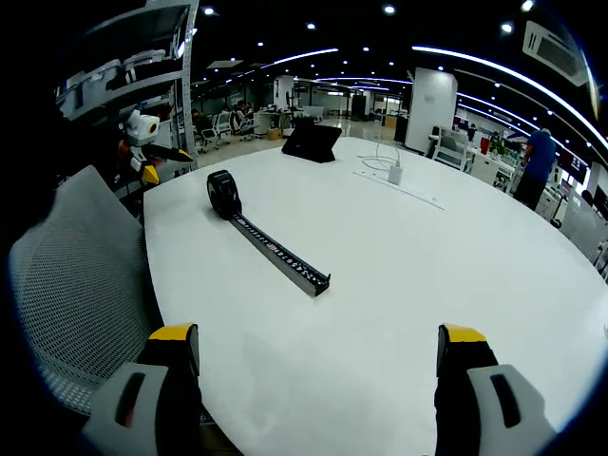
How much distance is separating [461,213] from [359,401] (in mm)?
511

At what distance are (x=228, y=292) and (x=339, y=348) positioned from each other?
15.1 cm

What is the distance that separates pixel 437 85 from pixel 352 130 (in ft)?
9.291

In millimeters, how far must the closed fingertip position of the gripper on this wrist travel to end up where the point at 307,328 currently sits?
88

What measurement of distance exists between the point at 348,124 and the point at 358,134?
0.773m

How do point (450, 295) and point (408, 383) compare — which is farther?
point (450, 295)

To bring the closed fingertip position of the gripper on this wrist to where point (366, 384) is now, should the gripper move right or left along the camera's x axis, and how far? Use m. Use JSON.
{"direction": "right", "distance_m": 0.048}

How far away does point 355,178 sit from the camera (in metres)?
0.562

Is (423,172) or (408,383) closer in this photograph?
(408,383)

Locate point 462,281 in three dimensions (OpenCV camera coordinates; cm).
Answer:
(23.8, 7.7, 24.9)

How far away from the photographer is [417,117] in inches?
167.69

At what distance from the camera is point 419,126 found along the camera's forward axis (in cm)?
435.1

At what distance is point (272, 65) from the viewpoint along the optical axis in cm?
474.7

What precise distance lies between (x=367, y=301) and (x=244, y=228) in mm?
228

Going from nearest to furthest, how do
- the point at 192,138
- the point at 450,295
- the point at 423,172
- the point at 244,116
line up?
the point at 450,295 → the point at 423,172 → the point at 192,138 → the point at 244,116

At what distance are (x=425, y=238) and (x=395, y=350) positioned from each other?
0.231 meters

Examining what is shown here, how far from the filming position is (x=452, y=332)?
0.082 meters

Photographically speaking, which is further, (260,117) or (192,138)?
(260,117)

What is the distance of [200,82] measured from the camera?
4430 millimetres

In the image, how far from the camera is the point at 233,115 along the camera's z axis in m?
4.440

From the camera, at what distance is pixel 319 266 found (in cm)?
27.9

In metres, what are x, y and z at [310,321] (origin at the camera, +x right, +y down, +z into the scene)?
(-0.002, 0.098, 0.209)

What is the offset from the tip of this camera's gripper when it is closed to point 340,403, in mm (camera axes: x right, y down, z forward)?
(22, 93, 9)

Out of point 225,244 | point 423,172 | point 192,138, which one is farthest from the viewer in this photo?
point 192,138

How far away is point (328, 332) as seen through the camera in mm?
199

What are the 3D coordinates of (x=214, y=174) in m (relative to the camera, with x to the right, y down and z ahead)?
(-0.189, -0.114, 0.347)

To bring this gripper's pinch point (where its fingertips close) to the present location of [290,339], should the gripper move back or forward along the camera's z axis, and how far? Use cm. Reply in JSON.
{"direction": "forward", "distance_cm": 6.5}
